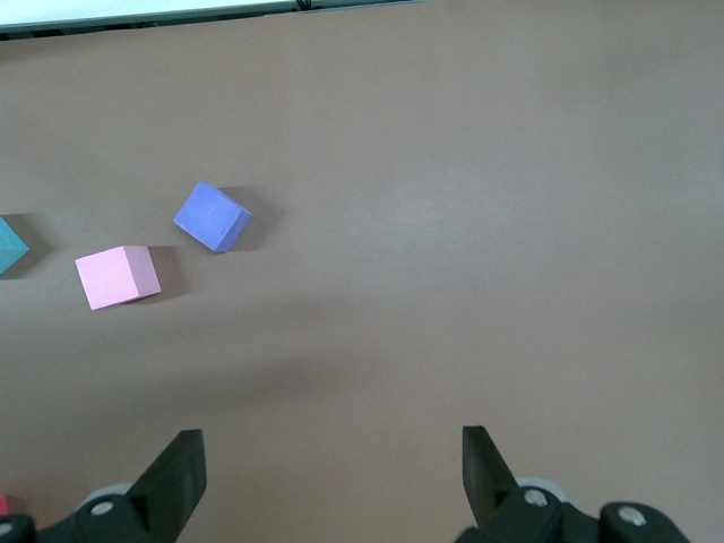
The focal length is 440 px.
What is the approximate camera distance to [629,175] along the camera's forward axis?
22.34 inches

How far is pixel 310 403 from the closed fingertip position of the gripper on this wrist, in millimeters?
432

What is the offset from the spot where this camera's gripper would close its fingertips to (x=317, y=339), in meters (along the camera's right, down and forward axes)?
(-0.051, 0.027, 0.409)

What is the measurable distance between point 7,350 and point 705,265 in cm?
92.4

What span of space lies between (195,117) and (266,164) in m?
0.109

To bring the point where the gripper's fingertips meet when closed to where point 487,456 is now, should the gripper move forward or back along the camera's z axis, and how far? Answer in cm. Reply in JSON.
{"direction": "back", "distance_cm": 3.8}

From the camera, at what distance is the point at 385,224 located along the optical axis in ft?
1.857

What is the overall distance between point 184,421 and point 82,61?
0.480 m

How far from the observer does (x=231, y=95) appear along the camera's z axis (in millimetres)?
554

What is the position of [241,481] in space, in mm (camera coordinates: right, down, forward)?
(-164, 278, 580)

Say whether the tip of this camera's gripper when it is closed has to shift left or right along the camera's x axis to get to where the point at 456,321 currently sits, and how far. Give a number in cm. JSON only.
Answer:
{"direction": "right", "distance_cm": 13.1}

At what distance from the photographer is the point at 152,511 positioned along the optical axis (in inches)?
4.44

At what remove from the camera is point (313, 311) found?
1.872 feet

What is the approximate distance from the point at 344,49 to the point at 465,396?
0.477m

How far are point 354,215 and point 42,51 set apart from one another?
44.4 cm

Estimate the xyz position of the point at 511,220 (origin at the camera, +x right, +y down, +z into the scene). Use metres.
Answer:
(0.191, -0.069, 0.568)

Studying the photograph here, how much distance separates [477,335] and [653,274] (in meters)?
0.247

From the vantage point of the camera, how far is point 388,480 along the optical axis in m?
0.584

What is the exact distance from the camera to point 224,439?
1.891 ft

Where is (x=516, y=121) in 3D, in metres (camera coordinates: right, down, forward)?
(0.195, -0.196, 0.562)

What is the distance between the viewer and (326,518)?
0.585 metres

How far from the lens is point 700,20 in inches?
21.99
